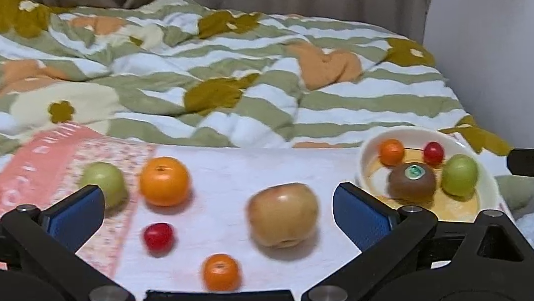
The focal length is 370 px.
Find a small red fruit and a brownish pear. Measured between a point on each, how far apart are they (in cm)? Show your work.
Small red fruit: at (159, 238), depth ≈ 35.3 cm
Brownish pear: at (284, 215), depth ≈ 33.2 cm
Offset across the image ≈ 12.3 cm
Depth offset = 35.3 - 33.2 = 2.1 cm
Total distance = √(offset across the image² + depth offset²) = √(12.3² + 2.1²) = 12.5 cm
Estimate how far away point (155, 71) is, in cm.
101.0
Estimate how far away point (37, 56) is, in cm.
102.1
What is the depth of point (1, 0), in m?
1.091
